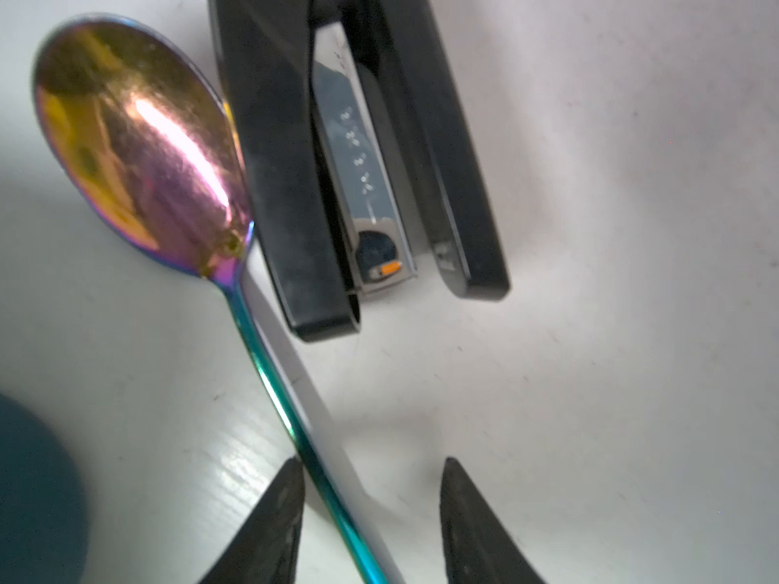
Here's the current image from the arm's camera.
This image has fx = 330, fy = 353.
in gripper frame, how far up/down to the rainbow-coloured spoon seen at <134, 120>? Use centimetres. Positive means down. -9
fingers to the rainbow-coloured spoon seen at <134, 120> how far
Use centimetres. 10
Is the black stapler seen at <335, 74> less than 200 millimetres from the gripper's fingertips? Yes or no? yes
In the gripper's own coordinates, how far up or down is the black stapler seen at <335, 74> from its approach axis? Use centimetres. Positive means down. -9
